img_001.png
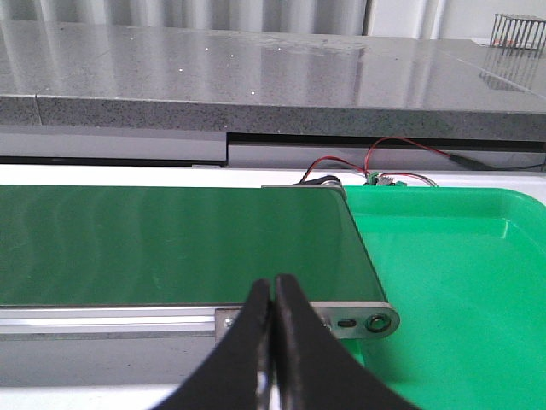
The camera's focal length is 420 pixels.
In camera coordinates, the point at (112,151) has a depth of 56 cm.
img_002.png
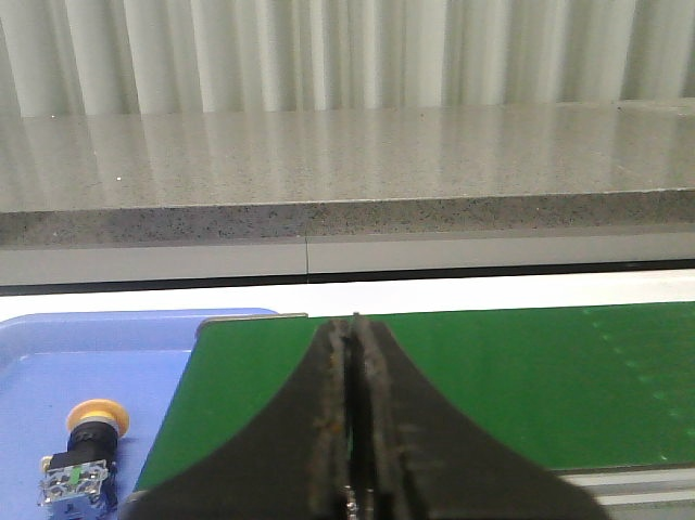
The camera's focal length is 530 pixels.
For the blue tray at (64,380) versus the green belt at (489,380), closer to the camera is the green belt.
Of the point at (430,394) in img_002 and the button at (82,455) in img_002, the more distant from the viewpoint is the button at (82,455) in img_002.
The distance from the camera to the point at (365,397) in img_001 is 6 cm.
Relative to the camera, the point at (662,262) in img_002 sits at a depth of 59 cm.
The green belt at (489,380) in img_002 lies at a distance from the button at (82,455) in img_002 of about 24 cm.
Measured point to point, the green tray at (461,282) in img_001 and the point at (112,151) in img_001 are 45 cm apart.
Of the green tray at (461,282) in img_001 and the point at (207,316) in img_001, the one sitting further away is the green tray at (461,282) in img_001.
